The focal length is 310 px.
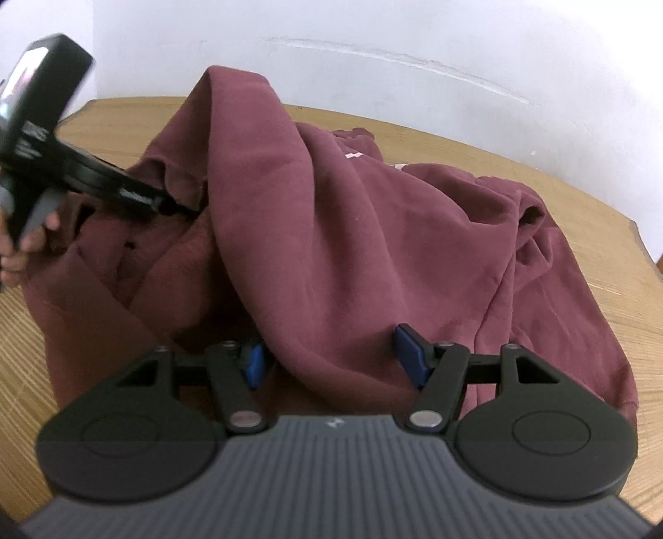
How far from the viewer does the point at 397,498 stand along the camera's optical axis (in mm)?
42

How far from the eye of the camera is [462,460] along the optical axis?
0.049 metres

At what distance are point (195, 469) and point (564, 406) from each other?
0.081m

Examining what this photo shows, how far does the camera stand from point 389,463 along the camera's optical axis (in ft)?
0.163

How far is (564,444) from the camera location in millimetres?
45

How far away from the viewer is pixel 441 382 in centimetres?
7.6

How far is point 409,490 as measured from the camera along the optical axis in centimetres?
4.4

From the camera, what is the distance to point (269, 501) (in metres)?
0.042

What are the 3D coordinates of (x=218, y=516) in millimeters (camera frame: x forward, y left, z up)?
(37, 20, -38)

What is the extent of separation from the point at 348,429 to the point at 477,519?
1.25 inches

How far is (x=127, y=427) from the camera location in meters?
0.052

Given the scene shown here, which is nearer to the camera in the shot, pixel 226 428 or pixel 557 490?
pixel 557 490

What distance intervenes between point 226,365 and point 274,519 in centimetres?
5.4

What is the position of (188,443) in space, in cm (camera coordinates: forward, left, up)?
(5.1, 3.0, -3.2)

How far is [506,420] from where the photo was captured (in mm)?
56

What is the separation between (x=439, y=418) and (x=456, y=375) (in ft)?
0.072

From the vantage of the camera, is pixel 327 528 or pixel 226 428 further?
pixel 226 428

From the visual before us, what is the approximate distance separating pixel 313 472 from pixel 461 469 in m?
0.027

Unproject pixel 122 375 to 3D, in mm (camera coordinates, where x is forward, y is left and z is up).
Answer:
(70, 62, -26)

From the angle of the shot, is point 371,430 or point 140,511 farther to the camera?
point 371,430
